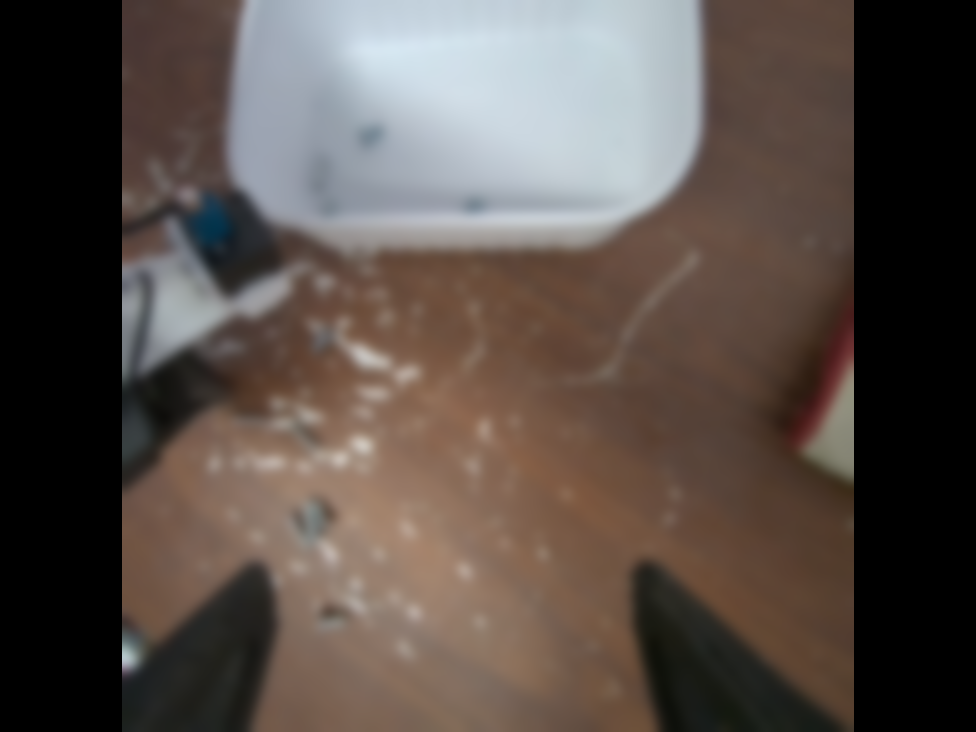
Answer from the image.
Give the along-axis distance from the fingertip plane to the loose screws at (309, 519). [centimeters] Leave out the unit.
12.3
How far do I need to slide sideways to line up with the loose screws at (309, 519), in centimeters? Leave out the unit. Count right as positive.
-8.8
